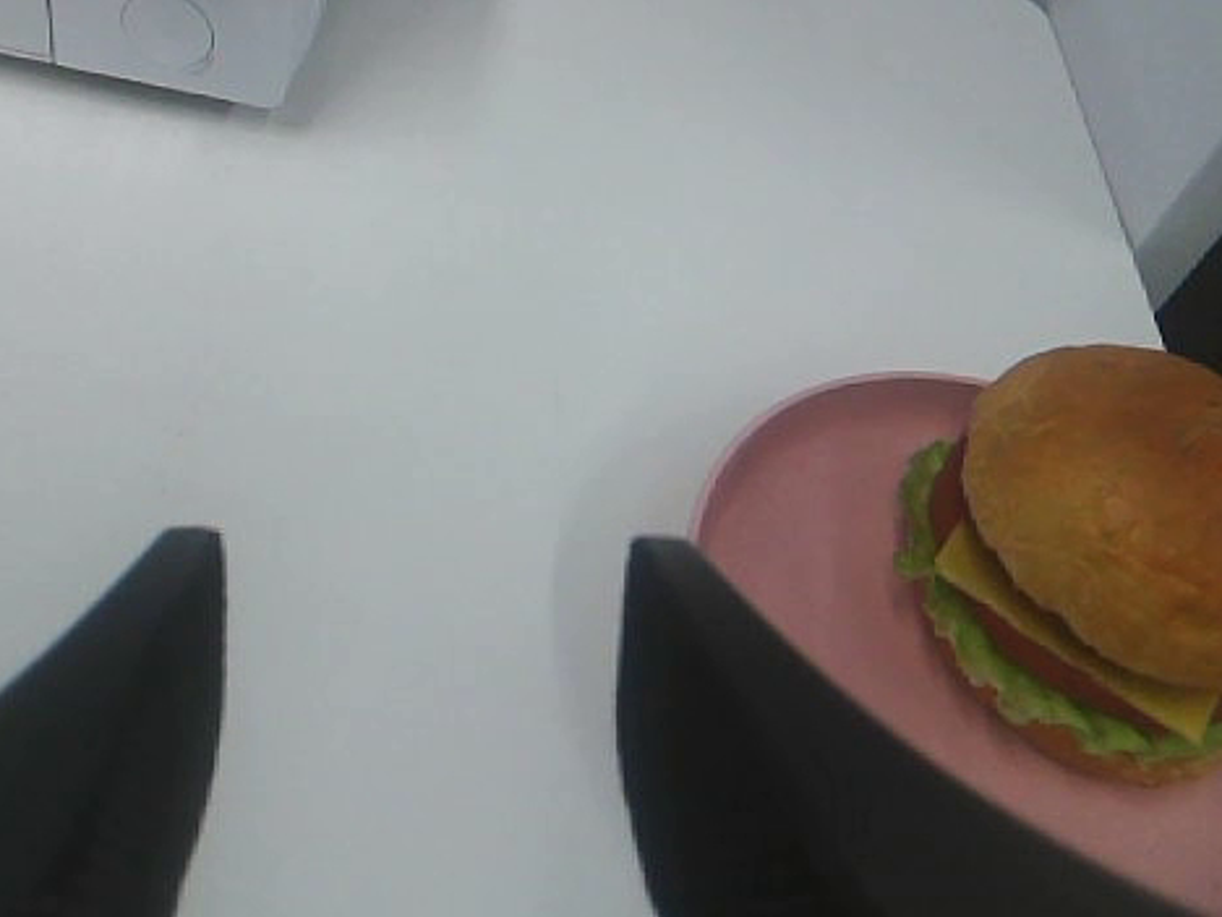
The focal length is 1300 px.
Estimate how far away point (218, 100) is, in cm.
54.3
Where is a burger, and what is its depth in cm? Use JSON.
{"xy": [1087, 534], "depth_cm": 36.4}
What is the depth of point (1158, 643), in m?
0.356
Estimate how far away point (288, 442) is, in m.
0.430
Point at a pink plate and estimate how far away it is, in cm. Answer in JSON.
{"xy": [795, 521], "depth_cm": 42.6}
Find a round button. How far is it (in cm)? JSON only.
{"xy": [168, 30], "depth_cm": 49.9}
